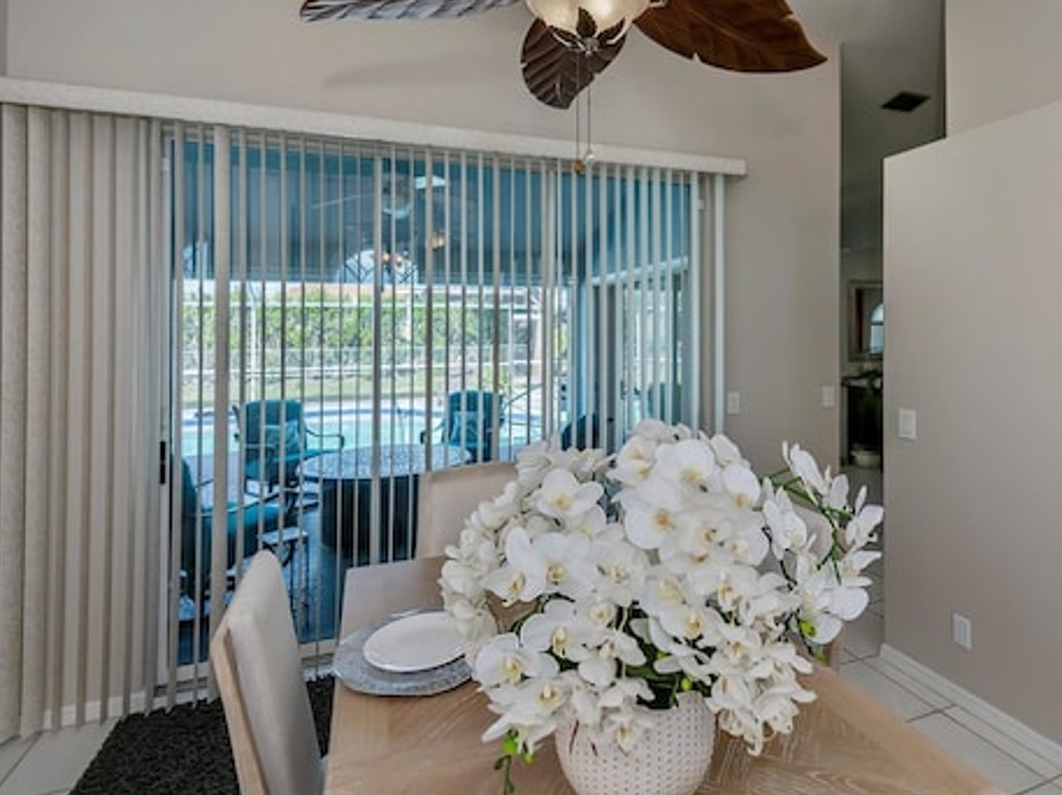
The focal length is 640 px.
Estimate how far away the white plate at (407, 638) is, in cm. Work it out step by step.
Opposite edges: (362, 654), (462, 639)
Actual size ≈ 22.3 cm
Size in the image = √((462 - 362)² + (654 - 639)²) = 101 px
Depth = focal length × actual size / size in the image = 640 × 22.3 / 101 = 141.3 cm
